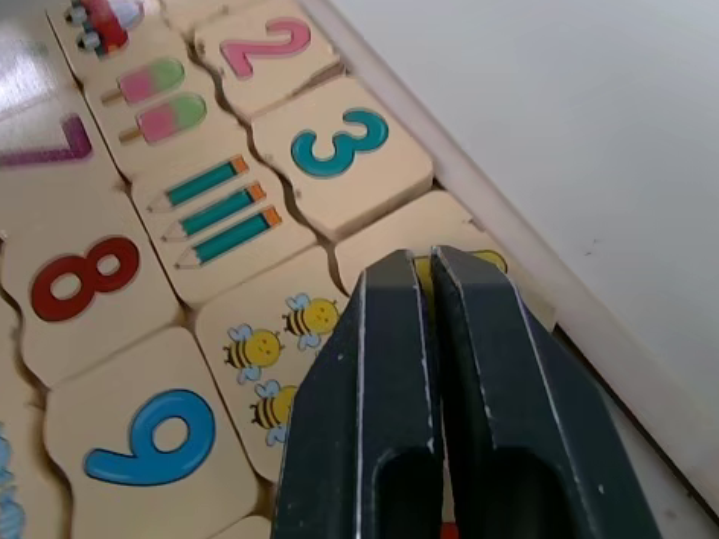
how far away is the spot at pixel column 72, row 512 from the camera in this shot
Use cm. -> Approximately 9.6 centimetres.
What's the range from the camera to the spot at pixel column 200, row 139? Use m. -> Approximately 0.131 metres.
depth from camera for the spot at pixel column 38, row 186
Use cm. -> Approximately 12.9 centimetres.
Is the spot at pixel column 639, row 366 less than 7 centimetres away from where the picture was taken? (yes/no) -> No.
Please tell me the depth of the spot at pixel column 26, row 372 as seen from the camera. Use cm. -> Approximately 10.8 centimetres.
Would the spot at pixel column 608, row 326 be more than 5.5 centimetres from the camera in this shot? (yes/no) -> Yes.
